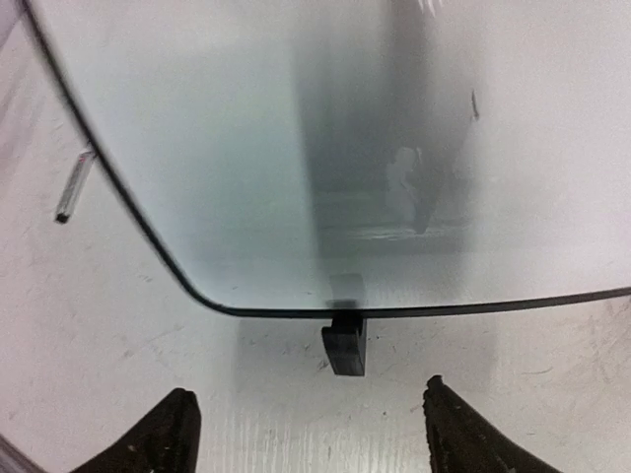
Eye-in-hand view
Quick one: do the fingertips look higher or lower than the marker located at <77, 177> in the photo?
Lower

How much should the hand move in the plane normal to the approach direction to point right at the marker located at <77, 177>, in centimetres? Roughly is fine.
18 cm to the left, then 3 cm up

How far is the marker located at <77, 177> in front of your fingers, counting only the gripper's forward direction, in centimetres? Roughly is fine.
About 16 cm

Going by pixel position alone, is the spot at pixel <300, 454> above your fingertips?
No

